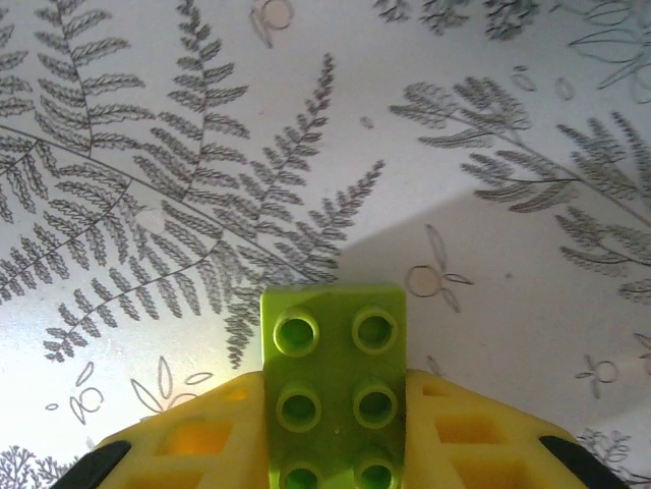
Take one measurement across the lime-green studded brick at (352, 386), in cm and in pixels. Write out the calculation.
True size ≈ 3.0 cm
Edges: (265, 386), (404, 386)
Apparent size = 404 − 265 = 139 px
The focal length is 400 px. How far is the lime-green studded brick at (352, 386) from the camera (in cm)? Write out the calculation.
Depth = focal length × true size ÷ apparent size = 400 × 3.0 ÷ 139 = 8.6 cm
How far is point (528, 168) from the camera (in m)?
0.097
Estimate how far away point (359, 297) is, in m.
0.085
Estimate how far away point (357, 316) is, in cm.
8.2
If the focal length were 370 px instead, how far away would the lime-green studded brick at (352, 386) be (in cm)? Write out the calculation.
Depth = focal length × true size ÷ apparent size = 370 × 3.0 ÷ 139 = 8.0 cm
